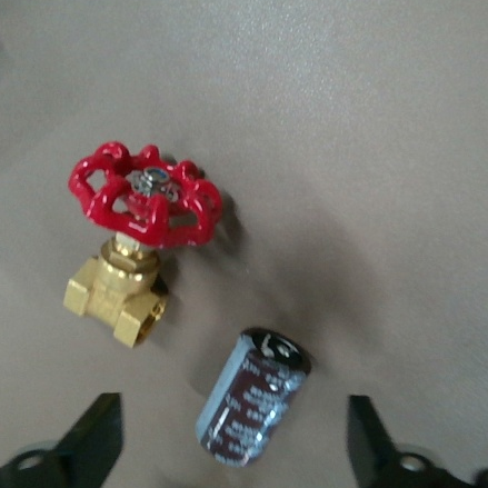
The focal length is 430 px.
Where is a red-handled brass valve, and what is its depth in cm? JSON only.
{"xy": [172, 209], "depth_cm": 14.0}
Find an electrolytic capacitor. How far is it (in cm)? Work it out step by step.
Pixel: (266, 368)
Edges: (221, 460), (283, 336)
Size in the image = sqrt((283 - 221)^2 + (460 - 336)^2) = 139 px
True size: about 5.3 cm
Distance from the camera = focal length * true size / size in the image = 430 * 5.3 / 139 = 16.4 cm
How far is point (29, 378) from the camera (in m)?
0.209
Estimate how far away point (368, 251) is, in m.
0.165
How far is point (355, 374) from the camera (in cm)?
17.6
